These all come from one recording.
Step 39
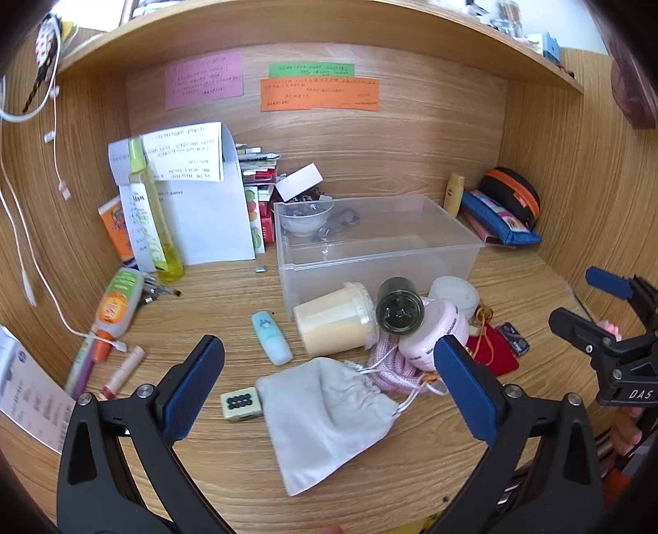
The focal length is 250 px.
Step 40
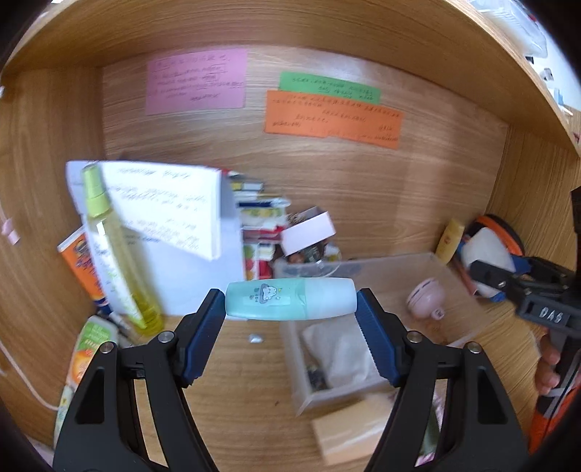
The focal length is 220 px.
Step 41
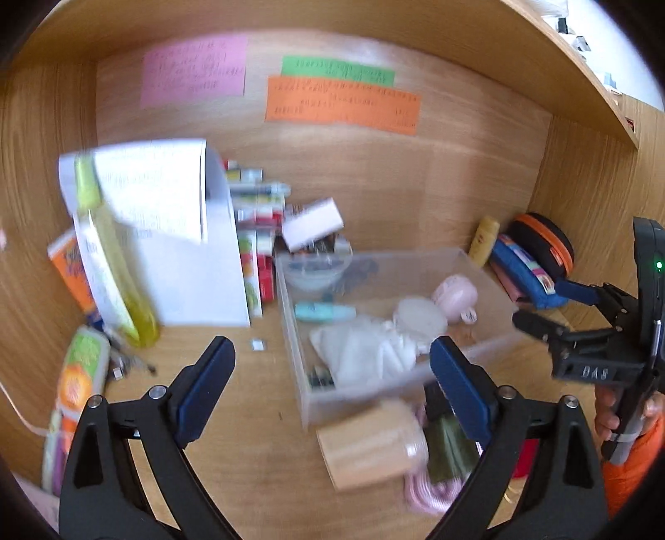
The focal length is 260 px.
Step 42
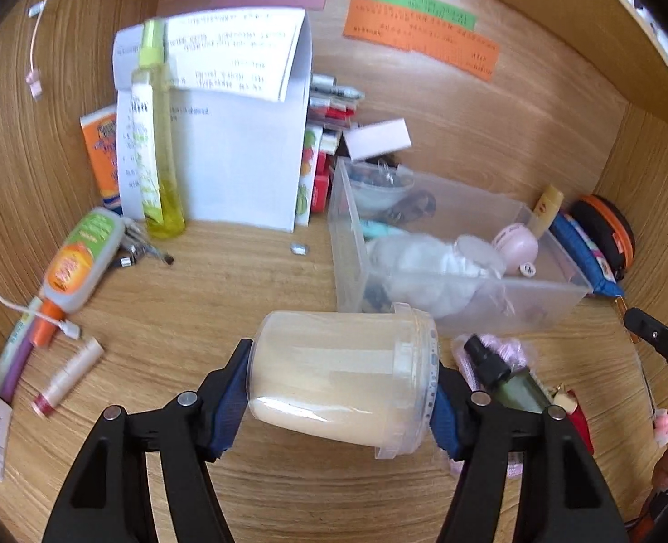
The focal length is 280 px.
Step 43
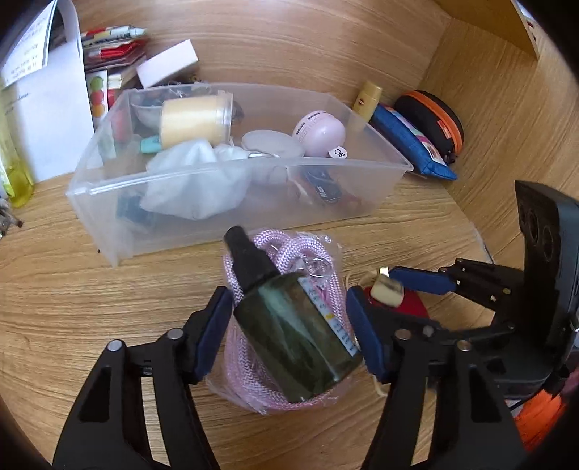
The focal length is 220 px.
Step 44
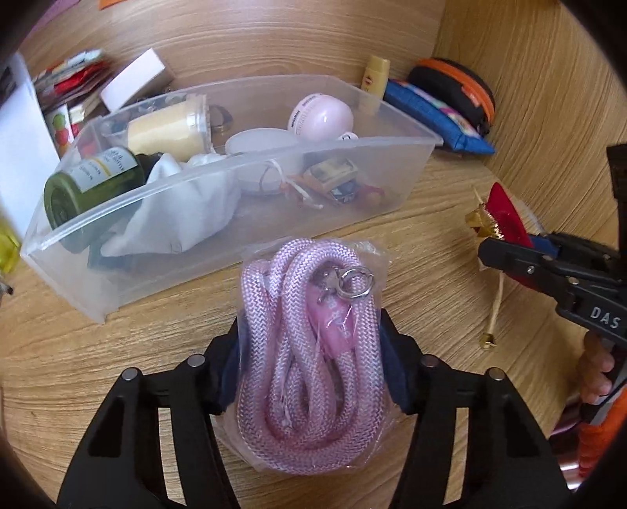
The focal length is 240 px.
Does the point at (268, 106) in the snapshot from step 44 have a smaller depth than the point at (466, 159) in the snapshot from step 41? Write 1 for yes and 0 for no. 1
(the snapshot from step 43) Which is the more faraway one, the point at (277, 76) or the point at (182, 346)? The point at (277, 76).
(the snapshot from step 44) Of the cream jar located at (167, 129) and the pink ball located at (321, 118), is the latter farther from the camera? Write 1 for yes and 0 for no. 1
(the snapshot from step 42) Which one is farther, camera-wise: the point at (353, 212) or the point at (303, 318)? The point at (353, 212).
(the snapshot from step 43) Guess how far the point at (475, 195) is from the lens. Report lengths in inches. ~11.4 in.
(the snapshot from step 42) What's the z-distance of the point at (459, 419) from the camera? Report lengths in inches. ~2.6 in.
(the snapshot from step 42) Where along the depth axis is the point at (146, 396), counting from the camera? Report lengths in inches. ~5.5 in.
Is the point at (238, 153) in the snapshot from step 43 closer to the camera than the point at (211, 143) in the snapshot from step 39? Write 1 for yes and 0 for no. 1
